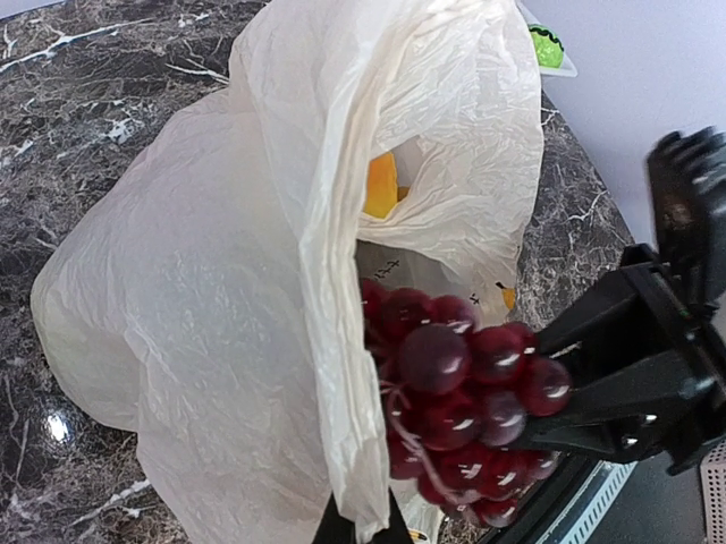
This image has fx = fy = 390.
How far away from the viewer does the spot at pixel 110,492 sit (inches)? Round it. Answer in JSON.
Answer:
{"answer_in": 8}
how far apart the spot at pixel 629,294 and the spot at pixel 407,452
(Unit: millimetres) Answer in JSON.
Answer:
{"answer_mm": 114}
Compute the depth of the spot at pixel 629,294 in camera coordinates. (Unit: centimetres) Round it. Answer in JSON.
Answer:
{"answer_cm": 14}
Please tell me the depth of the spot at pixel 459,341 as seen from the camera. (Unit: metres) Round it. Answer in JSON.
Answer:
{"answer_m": 0.12}
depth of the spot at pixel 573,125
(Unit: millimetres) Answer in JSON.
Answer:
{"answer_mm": 674}
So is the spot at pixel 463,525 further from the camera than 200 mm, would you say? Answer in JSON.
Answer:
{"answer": true}
